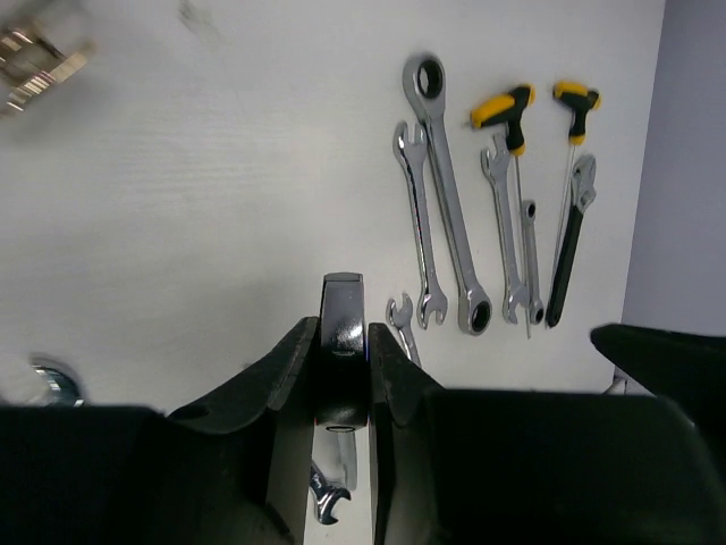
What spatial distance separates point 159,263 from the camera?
0.20 m

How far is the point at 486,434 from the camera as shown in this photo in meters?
0.03

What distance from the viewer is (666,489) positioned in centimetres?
3.0

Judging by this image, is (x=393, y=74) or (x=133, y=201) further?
(x=393, y=74)

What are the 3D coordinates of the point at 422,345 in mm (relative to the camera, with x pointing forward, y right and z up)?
(351, 51, -52)

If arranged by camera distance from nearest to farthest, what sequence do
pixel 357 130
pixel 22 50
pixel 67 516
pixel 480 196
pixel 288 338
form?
pixel 67 516 → pixel 288 338 → pixel 22 50 → pixel 357 130 → pixel 480 196

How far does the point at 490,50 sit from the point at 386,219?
0.16 metres

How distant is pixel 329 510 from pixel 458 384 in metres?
0.16

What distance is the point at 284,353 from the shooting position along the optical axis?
0.11m

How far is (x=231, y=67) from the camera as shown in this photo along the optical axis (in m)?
0.21

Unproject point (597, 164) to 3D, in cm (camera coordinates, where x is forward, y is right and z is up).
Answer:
(50.1, 27.2, 13.2)

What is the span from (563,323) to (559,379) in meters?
0.08

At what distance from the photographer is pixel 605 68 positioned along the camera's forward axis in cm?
46.7

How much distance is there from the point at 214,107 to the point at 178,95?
0.056ft

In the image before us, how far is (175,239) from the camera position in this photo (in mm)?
208

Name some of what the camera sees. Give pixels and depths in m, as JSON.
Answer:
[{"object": "dark bar", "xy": [343, 324], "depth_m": 0.132}, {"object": "small black-handled adjustable wrench", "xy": [567, 243], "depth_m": 0.473}, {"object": "combination spanner", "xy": [419, 221], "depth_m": 0.316}, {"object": "ratchet wrench", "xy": [448, 193], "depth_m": 0.327}]

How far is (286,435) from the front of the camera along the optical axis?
0.255 feet

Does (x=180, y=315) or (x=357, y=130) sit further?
(x=357, y=130)
